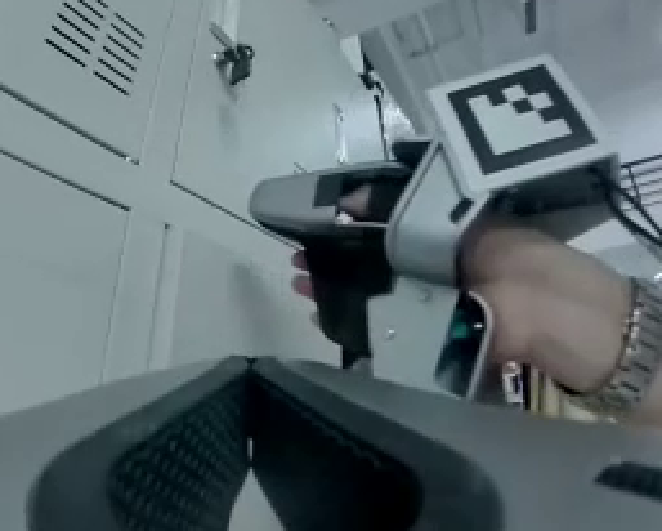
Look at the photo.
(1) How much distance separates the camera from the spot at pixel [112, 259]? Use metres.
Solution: 0.192
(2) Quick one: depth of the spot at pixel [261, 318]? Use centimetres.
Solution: 32.2
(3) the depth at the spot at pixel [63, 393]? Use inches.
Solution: 6.3
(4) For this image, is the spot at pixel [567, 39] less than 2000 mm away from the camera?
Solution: no
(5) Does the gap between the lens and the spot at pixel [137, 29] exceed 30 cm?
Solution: no
